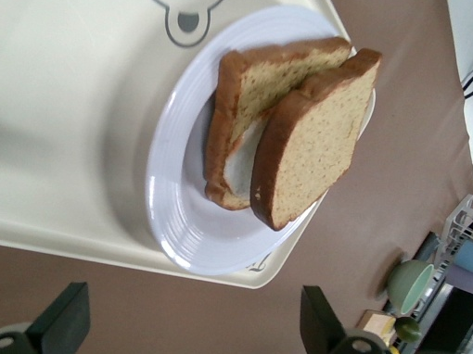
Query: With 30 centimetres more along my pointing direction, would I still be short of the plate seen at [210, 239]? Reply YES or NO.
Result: NO
